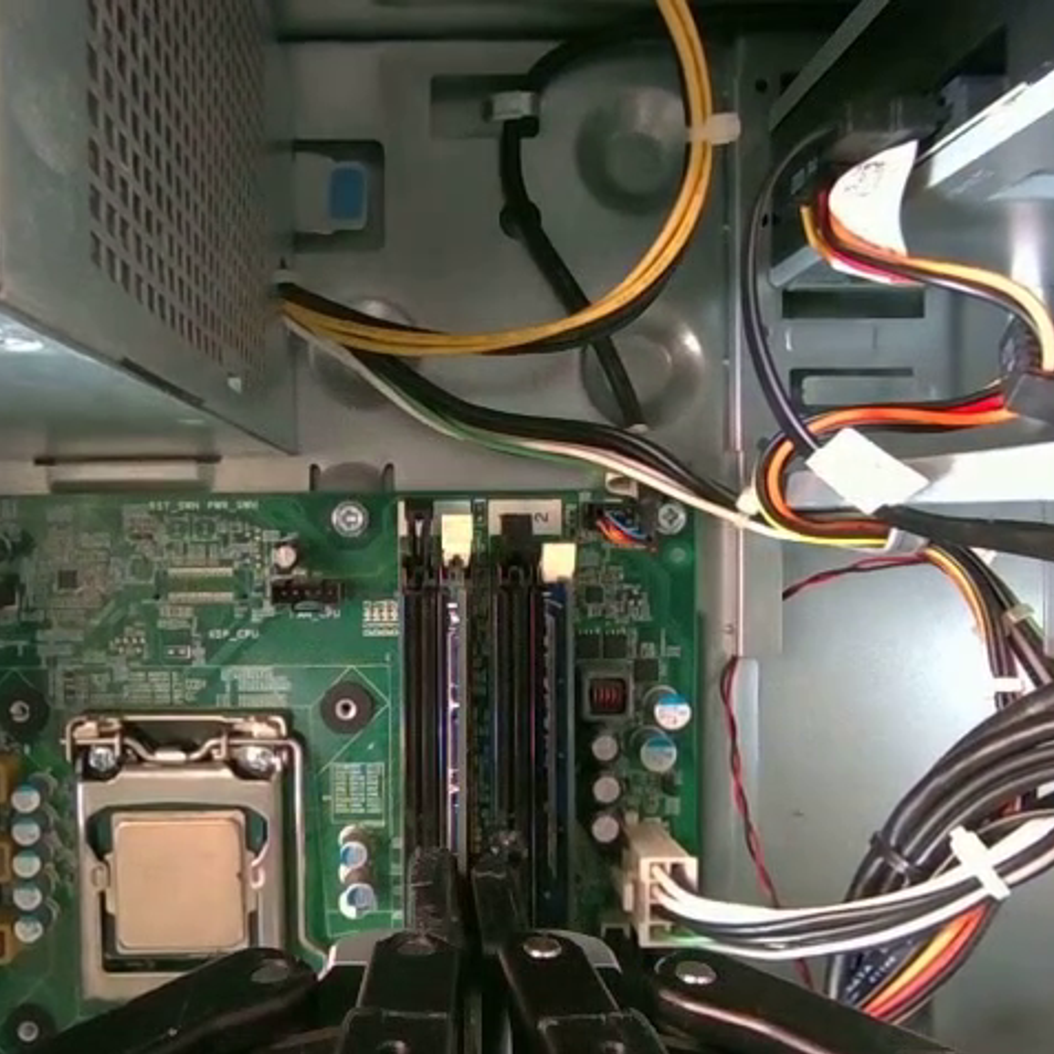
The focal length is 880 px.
A gripper closing on the silver processor at (180, 882) needs an opening of about three centimetres.
From the silver processor at (180, 882) to the green motherboard at (180, 584) it is seven centimetres.
